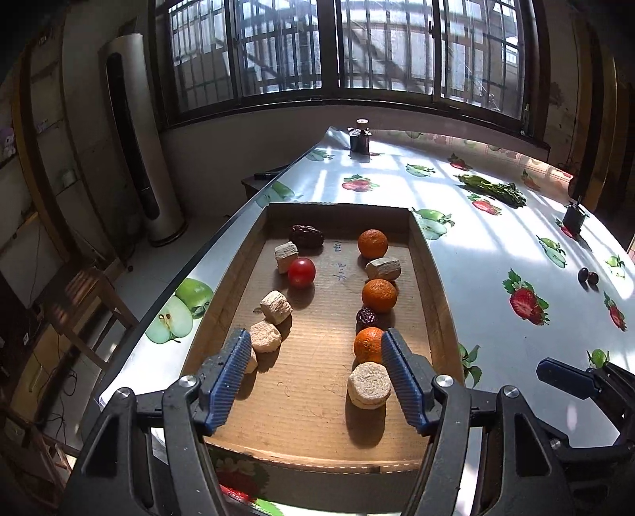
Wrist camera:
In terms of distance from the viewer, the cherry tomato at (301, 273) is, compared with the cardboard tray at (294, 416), farther.
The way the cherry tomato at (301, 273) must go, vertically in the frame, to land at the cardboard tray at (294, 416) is down.
